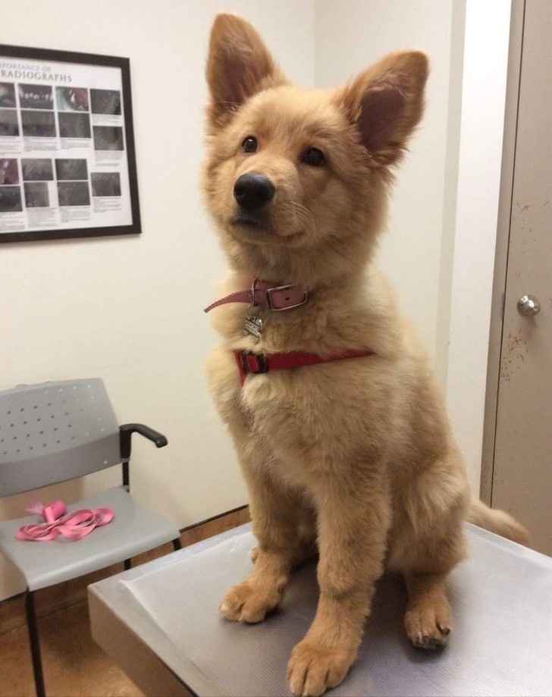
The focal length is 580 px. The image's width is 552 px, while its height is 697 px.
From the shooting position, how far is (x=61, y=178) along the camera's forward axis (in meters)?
2.31

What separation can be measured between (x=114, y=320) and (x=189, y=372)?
446 millimetres

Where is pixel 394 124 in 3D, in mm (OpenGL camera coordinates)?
(224, 424, -1089)

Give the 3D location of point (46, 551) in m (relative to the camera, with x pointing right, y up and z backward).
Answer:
(-0.80, -0.71, -2.01)

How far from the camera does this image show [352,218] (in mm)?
1090

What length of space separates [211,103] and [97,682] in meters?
2.09

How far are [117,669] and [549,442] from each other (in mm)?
1963

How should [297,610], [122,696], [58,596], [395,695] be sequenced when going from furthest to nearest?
1. [58,596]
2. [122,696]
3. [297,610]
4. [395,695]

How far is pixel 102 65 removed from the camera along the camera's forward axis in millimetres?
2311

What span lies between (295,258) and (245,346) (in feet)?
0.64

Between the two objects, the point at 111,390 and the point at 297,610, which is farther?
the point at 111,390

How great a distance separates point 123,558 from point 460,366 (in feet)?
5.14

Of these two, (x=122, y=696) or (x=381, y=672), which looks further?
(x=122, y=696)

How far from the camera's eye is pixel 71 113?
2.29 metres

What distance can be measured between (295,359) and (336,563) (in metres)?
0.39

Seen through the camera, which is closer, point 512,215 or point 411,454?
point 411,454

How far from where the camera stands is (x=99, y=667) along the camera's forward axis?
226 centimetres

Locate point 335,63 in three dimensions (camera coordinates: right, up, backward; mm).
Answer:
(292, 1399, -2826)

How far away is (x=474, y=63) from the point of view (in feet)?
7.24

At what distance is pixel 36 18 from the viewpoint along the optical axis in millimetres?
2148

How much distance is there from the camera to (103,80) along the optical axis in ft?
7.64

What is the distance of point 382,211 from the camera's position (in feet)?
3.71

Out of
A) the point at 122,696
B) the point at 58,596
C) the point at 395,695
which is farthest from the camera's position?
the point at 58,596
